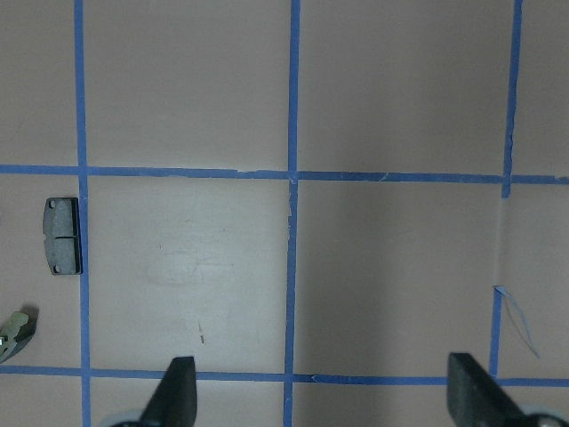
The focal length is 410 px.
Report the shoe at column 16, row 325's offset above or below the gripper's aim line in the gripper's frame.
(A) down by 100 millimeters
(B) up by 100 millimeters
A

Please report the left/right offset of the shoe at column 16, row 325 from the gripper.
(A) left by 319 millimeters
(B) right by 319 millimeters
A

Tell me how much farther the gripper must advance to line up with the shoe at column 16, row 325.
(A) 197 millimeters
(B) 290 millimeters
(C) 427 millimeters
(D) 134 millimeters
B

